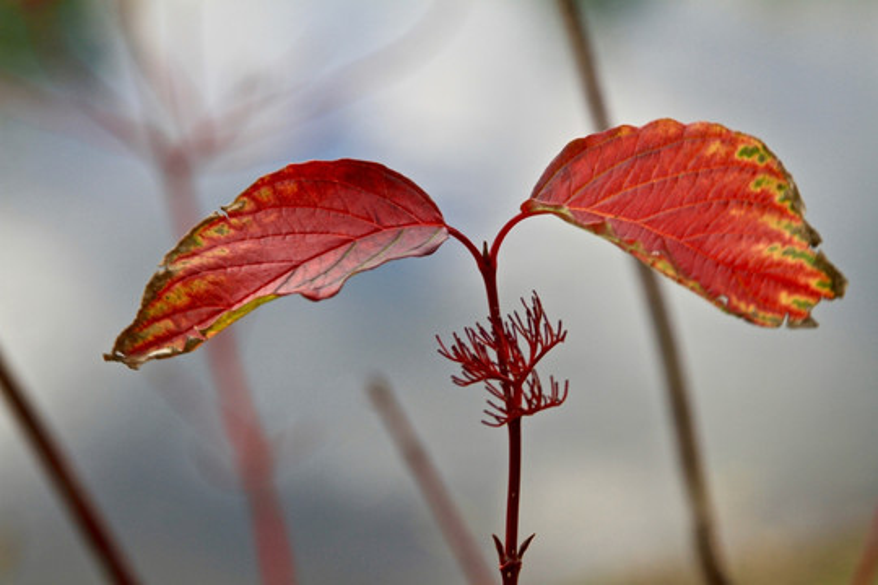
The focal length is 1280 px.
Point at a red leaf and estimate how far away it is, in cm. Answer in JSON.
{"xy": [280, 251], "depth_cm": 24.5}
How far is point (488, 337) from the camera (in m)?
0.247
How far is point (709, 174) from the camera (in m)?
0.248
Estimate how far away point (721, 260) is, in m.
0.238
